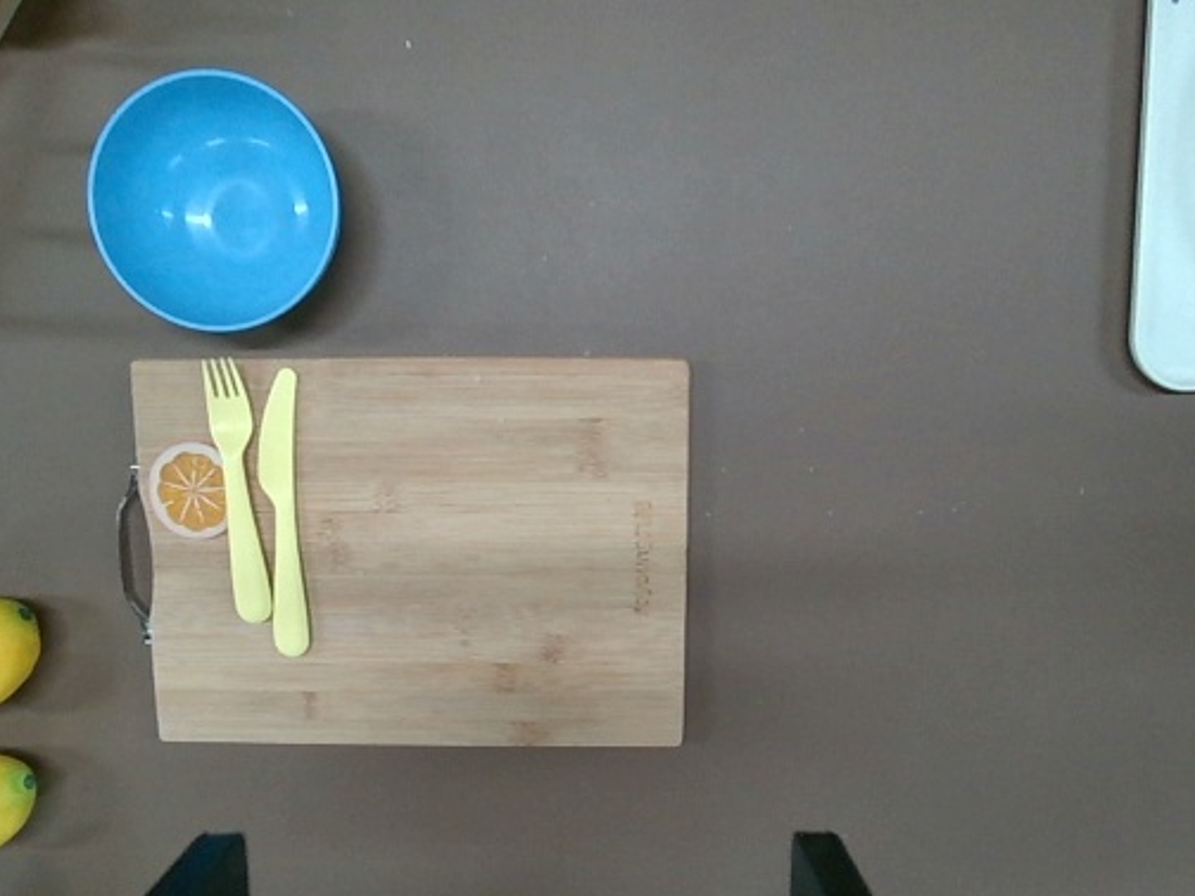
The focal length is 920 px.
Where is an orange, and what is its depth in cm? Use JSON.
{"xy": [184, 493], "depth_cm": 55.2}
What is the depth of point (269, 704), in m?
0.575
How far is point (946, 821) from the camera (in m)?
0.593
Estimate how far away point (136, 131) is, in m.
0.494
